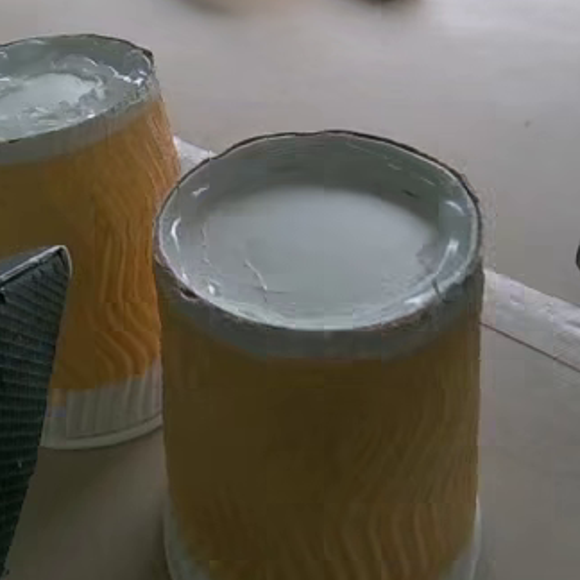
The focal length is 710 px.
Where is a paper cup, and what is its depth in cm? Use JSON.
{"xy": [45, 135], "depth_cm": 15.3}
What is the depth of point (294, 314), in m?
0.104
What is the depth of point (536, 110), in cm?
31.5
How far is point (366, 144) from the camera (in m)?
0.138
